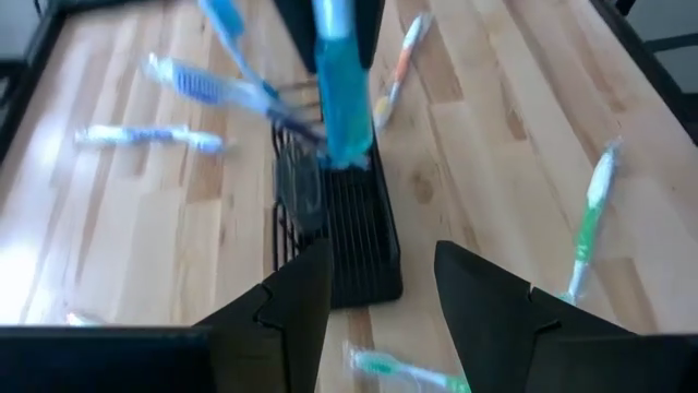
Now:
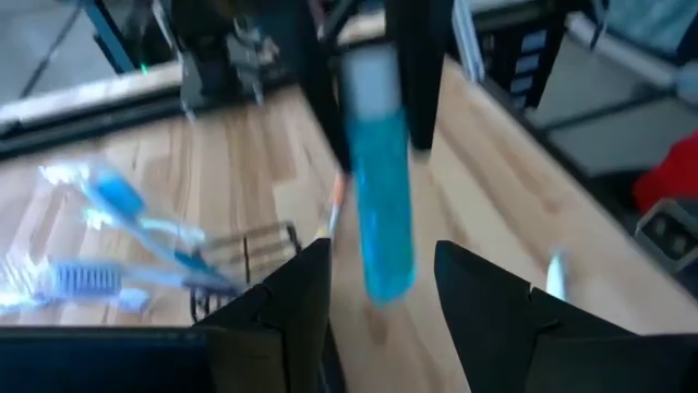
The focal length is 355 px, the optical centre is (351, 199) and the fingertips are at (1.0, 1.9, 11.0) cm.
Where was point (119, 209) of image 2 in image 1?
[225, 25]
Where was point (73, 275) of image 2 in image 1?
[188, 80]
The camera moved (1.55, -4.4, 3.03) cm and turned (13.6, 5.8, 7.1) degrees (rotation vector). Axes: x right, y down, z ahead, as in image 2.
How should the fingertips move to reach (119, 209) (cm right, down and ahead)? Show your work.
Same point in image 1: (225, 25)
Lens distortion: small
With the camera's turn undone = (225, 25) rotated by (-13.6, -5.8, -7.1) degrees = (180, 133)
Parallax in y = 133 − 209 = -76 px
Pixels from centre = 133 − 199 = -66 px
Depth = (focal length × move down − pixels from centre × move ahead) ÷ parallax = (355 × (-4.4) − (-66) × 3.03) ÷ (-76) = (-1562 − (-199.98)) ÷ (-76) = -1362.02 ÷ (-76) = 17.9 cm
Right of the camera = (x − centre x) × depth ÷ focal length = (119 − 351) × 17.9 ÷ 355 = -11.7 cm
Down from the camera = (y − centre y) × depth ÷ focal length = (209 − 199) × 17.9 ÷ 355 = 0.5 cm
From the fingertips = (right, down, depth) − fingertips = (-11.7, 0.5, 17.9) − (1.0, 1.9, 11.0) = (-12.7, -1.4, 6.9) cm
Is that point where the fingertips would close? no
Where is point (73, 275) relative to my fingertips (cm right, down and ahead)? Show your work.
Same point in image 1: (188, 80)
Lens distortion: small
With the camera's turn undone = (188, 80) rotated by (-13.6, -5.8, -7.1) degrees = (142, 187)
Parallax in y = 187 − 275 = -88 px
Pixels from centre = 187 − 199 = -12 px
Depth = (focal length × move down − pixels from centre × move ahead) ÷ parallax = (355 × (-4.4) − (-12) × 3.03) ÷ (-88) = (-1562 − (-36.36)) ÷ (-88) = -1525.64 ÷ (-88) = 17.3 cm
Right of the camera ≈ -13.7 cm
Down from the camera ≈ 3.8 cm
From the fingertips = (right, down, depth) − fingertips = (-13.7, 3.8, 17.3) − (1.0, 1.9, 11.0) = (-14.7, 1.9, 6.3) cm
Is that point where the fingertips would close? no
